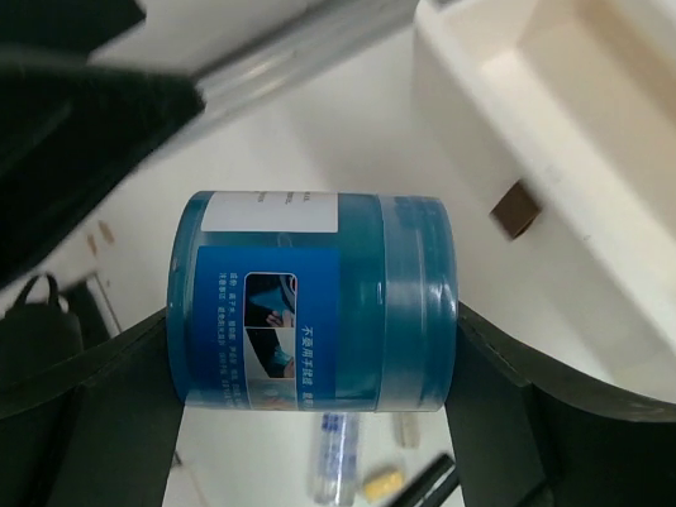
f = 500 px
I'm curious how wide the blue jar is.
The blue jar: about 6.8 cm.
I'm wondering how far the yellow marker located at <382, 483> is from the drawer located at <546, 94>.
Around 32.1 cm.
